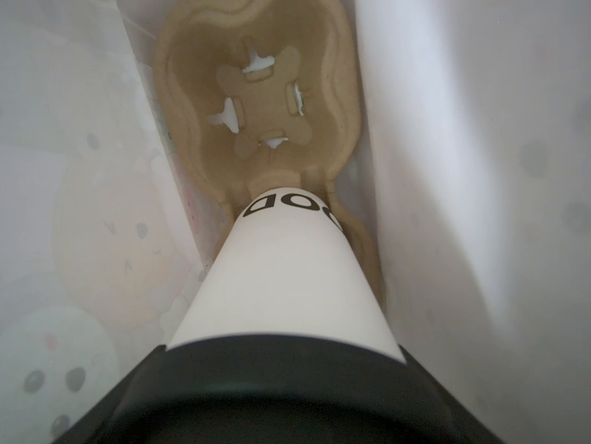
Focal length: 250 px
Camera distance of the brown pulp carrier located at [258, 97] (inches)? The estimated depth of the brown pulp carrier located at [258, 97] from the camera is 5.9 inches.
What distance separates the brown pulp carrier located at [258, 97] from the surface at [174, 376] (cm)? Measured point to point, the brown pulp carrier located at [258, 97] and the surface at [174, 376] are 14.2 centimetres apart.
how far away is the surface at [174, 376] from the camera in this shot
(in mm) The range from the camera to the surface at [174, 376] is 48 millimetres.
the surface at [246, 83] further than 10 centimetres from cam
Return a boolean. True
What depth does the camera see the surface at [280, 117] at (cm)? The depth of the surface at [280, 117] is 15.2 centimetres.
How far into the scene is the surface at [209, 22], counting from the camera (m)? The camera sees the surface at [209, 22] at a depth of 0.114 metres.
